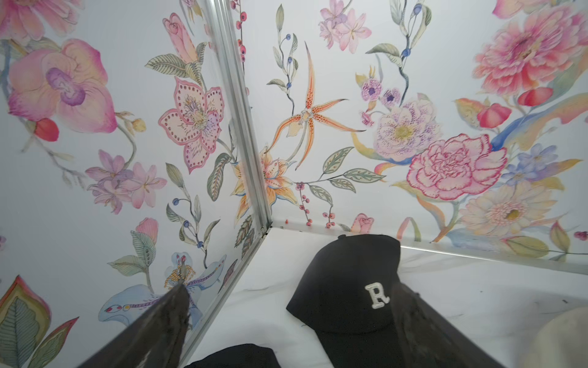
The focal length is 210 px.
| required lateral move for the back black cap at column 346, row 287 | right |
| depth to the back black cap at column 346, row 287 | 32 cm |
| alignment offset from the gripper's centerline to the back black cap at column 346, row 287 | 9 cm to the right, 20 cm down |
